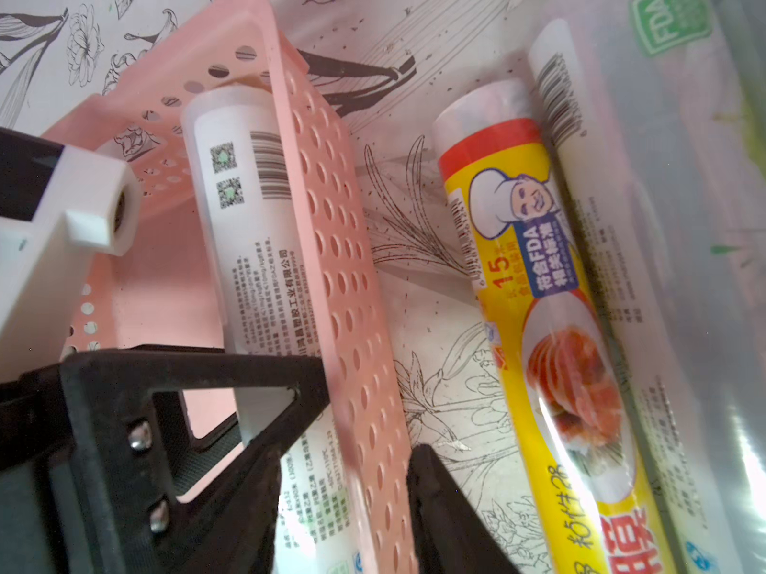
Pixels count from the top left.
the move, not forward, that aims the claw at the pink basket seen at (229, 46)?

Move 4.5 centimeters to the left and 10.7 centimeters up.

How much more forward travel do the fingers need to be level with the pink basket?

8.0 centimeters or so.

